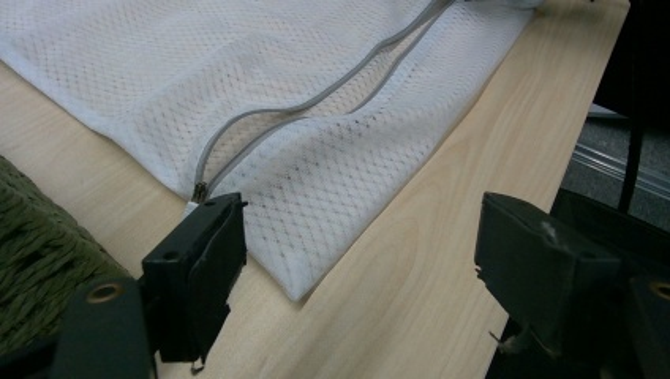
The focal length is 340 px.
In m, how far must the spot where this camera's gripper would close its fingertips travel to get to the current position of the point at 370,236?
0.081

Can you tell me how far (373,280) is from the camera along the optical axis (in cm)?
17.7

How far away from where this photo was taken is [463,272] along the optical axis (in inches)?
7.16

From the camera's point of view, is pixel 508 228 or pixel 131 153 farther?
pixel 131 153

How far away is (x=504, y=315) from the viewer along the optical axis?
0.170 m

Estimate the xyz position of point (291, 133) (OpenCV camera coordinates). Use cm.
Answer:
(-2.9, -3.7, 22.5)

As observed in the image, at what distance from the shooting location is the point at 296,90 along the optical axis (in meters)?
0.257

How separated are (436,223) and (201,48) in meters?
0.234

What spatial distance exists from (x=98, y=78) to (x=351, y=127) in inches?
7.69

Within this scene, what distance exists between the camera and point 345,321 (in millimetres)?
164

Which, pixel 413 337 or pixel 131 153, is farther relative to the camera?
pixel 131 153

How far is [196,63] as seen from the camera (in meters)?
0.268

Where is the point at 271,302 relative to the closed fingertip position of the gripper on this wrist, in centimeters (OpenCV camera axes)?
(-4.1, 4.8, 5.4)

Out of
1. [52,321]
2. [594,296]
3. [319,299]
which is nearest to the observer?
[594,296]

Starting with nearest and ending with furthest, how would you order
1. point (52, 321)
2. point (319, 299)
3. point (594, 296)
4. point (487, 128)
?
point (594, 296) < point (52, 321) < point (319, 299) < point (487, 128)

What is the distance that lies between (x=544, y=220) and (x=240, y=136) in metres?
0.190

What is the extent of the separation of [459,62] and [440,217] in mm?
153

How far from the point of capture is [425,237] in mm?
193

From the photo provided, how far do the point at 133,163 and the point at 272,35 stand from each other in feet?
0.531

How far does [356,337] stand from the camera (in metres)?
0.160

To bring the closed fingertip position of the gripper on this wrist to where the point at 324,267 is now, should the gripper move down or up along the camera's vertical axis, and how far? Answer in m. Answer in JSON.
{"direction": "down", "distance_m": 0.033}

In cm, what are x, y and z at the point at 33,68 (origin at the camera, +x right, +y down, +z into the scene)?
(-22.8, -9.2, 25.8)

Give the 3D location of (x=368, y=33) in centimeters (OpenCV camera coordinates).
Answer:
(3.0, -14.0, 30.7)

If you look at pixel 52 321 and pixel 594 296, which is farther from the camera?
pixel 52 321

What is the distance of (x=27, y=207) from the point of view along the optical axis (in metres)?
0.104

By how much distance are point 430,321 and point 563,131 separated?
0.593 feet

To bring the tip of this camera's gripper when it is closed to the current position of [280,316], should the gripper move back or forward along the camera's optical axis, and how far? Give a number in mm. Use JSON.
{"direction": "forward", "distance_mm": 51}
